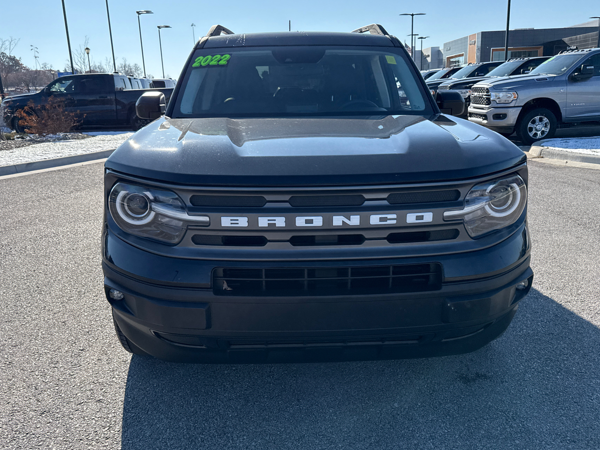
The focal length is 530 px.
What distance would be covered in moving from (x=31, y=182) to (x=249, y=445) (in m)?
7.89

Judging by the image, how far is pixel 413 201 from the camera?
79.3 inches

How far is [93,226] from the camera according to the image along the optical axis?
5.73m

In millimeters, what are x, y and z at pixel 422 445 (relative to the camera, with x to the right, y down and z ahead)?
(504, 908, 2184)

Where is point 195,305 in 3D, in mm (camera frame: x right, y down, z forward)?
(-392, 301, 1984)

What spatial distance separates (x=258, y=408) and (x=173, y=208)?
3.45ft

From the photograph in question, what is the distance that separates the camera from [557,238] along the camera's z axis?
4999mm

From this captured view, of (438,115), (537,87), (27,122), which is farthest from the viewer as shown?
(27,122)

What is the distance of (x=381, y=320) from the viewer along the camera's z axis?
79.4 inches

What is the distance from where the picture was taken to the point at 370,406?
2.47 meters

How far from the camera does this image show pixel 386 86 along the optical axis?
354cm

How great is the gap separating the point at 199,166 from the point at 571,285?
3.06 meters

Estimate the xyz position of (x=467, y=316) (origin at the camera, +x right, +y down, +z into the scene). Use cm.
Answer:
(65, 35, 205)

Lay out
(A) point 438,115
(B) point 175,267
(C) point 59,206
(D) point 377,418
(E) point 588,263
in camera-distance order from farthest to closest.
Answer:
1. (C) point 59,206
2. (E) point 588,263
3. (A) point 438,115
4. (D) point 377,418
5. (B) point 175,267

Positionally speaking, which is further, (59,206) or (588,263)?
(59,206)

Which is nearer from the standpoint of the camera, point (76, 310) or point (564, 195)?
point (76, 310)

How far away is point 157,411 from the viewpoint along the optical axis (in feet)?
7.96

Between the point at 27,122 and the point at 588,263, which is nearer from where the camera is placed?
the point at 588,263

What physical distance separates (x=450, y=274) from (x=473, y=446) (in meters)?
0.75

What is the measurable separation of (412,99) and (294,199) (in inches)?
69.9

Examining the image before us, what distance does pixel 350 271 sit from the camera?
2008mm

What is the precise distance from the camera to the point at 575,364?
2.78m

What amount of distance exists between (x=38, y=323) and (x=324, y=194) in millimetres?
2389
